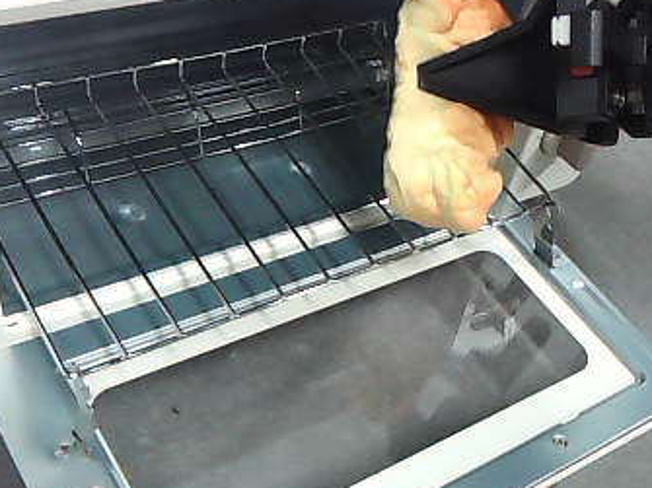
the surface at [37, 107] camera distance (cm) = 49
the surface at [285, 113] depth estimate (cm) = 52
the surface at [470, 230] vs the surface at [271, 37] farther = surface at [271, 37]
